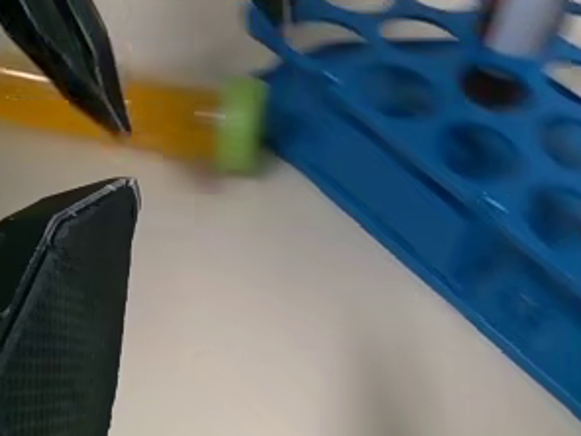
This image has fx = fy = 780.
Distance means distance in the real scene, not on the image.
Now find how far the spot at pixel (580,370) is from the spot at pixel (525,179). Tell me briefly. Looks like 5.9 centimetres.
I'm checking: the spot at pixel (285,364) further than 10 centimetres from the camera? Yes
The spot at pixel (532,273) — depth? Tell me briefly. I'd say 23.1 centimetres.
What's the camera's distance to the spot at pixel (580,370)? Tell me briefly. The camera is 22.9 centimetres from the spot at pixel (580,370).
